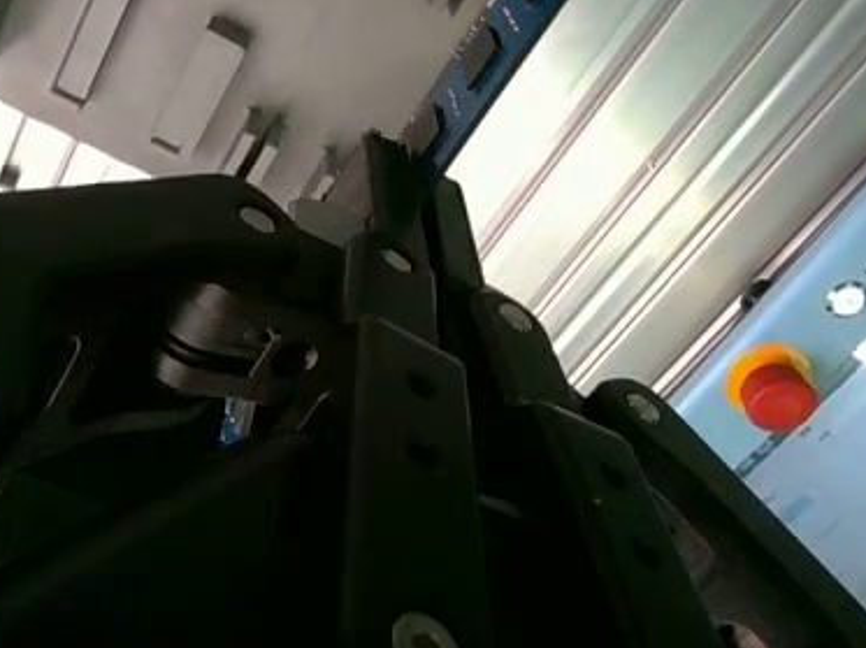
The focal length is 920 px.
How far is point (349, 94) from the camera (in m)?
0.37
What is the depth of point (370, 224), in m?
0.14
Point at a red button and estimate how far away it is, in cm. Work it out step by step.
Pixel: (778, 398)
Endpoints: (751, 372), (802, 423)
Size in the image = √((802 − 751)² + (423 − 372)²) = 72 px
Real size ≈ 3.0 cm
Depth = focal length × real size / size in the image = 920 × 3.0 / 72 = 38.3 cm
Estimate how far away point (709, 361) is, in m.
0.41
